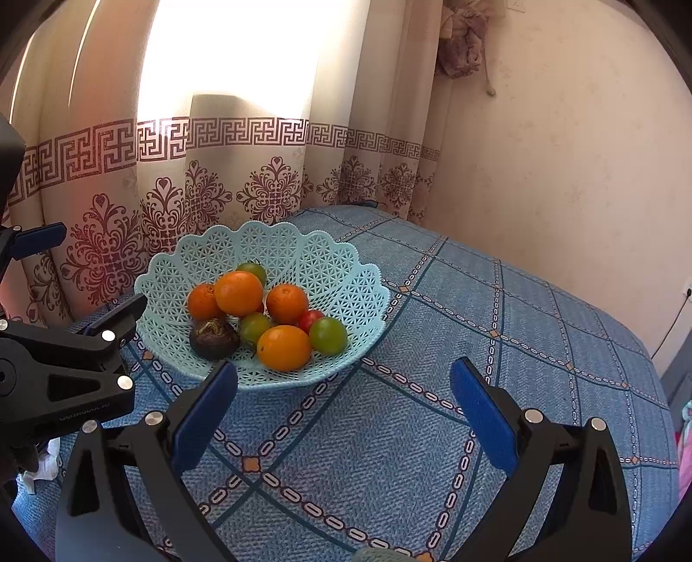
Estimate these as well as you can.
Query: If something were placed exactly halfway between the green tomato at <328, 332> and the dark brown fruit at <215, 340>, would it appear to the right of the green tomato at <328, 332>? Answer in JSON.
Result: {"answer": "no"}
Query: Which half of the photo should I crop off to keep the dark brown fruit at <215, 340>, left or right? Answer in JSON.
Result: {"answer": "right"}
